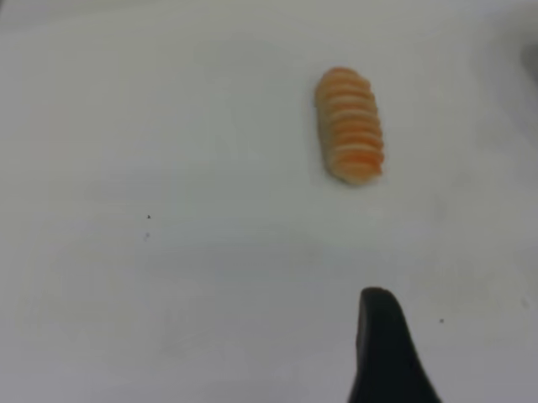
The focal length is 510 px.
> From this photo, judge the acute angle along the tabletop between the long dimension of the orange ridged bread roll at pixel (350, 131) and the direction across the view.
86 degrees
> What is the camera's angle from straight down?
29 degrees
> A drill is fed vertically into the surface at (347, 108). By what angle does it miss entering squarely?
5 degrees
